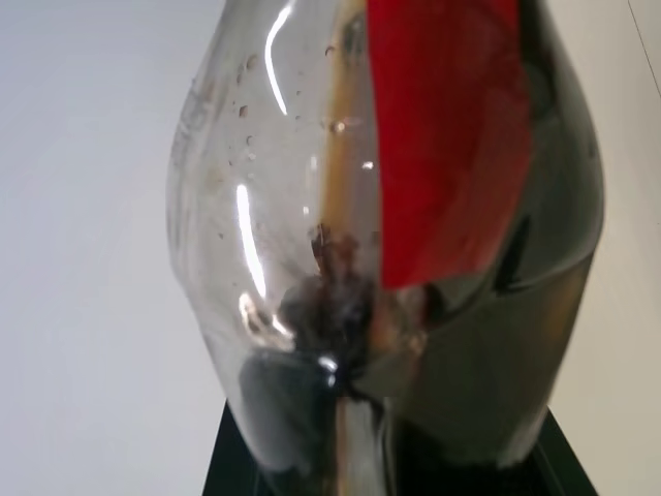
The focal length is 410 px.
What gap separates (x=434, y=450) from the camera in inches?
2.05

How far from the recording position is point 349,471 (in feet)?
0.184
